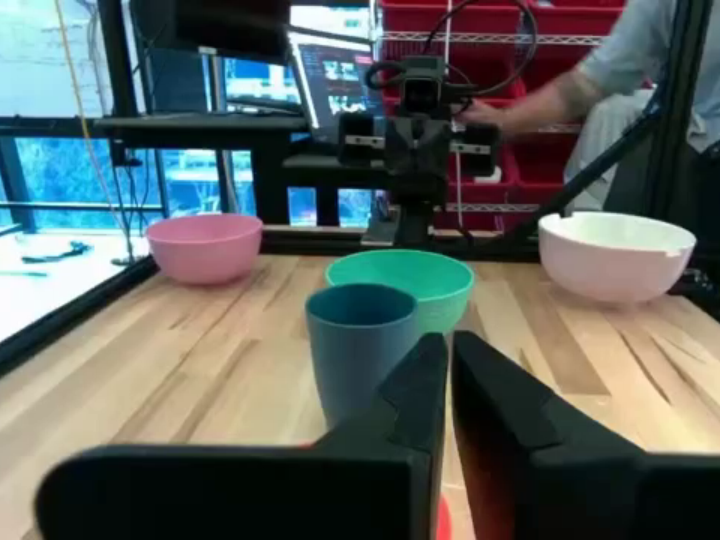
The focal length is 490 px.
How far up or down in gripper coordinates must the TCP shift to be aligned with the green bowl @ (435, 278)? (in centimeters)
Down by 11.1 cm.
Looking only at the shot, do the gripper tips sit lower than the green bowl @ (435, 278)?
Yes.
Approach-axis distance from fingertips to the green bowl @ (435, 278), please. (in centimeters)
35.4 cm.
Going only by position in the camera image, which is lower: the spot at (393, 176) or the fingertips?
The fingertips.
